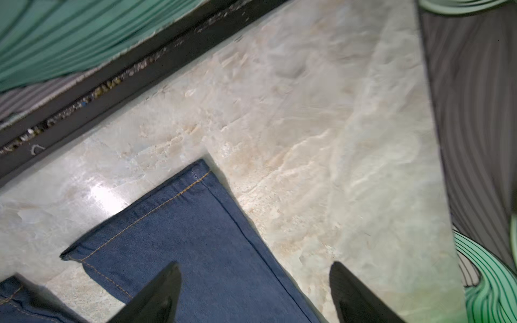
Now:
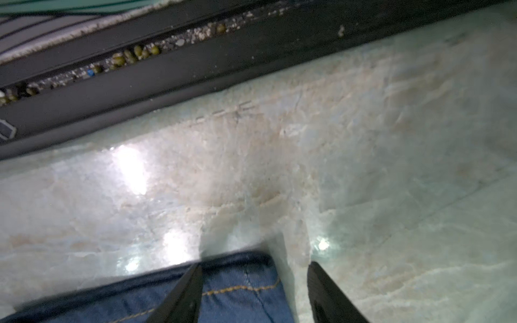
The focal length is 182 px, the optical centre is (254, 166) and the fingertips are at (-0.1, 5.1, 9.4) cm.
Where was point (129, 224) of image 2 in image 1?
[128, 164]
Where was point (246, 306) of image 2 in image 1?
[200, 194]
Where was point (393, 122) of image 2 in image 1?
[232, 77]
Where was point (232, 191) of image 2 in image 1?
[174, 130]
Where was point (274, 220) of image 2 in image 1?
[200, 140]
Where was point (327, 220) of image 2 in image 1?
[225, 133]
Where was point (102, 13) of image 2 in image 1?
[86, 69]
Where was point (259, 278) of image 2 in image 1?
[199, 170]
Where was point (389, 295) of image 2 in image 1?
[280, 169]
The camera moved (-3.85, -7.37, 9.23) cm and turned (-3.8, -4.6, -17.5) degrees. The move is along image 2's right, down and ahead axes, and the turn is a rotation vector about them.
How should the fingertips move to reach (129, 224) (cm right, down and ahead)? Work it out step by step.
Match in image 1: (128, 164)
Lens distortion: small
Corrected for the turn = (128, 164) rotated by (3.8, 4.6, 17.5) degrees = (155, 118)
Disparity in y = 118 − 224 = -106 px
Pixels from centre = 118 − 166 = -48 px
Depth = (focal length × move down − pixels from centre × move ahead) ÷ disparity = (182 × (-7.37) − (-48) × 9.23) ÷ (-106) = (-1341.34 − (-443.04)) ÷ (-106) = -898.3 ÷ (-106) = 8.5 cm
Right of the camera ≈ -5.8 cm
Down from the camera ≈ 2.5 cm
From the fingertips = (right, down, depth) − fingertips = (-5.8, 2.5, 8.5) − (-0.1, 5.1, 9.4) = (-5.7, -2.6, -0.9) cm
Between the fingers? no
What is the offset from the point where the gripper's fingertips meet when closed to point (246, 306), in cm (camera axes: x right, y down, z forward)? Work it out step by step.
Match in image 1: (200, 194)
Lens distortion: small
Corrected for the turn = (200, 194) rotated by (3.8, 4.6, 17.5) degrees = (212, 167)
Disparity in y = 167 − 306 = -139 px
Pixels from centre = 167 − 166 = 1 px
Depth = (focal length × move down − pixels from centre × move ahead) ÷ disparity = (182 × (-7.37) − 1 × 9.23) ÷ (-139) = (-1341.34 − 9.23) ÷ (-139) = -1350.57 ÷ (-139) = 9.7 cm
Right of the camera ≈ -0.4 cm
Down from the camera ≈ 7.1 cm
From the fingertips = (right, down, depth) − fingertips = (-0.4, 7.1, 9.7) − (-0.1, 5.1, 9.4) = (-0.3, 2.0, 0.3) cm
Between the fingers? no
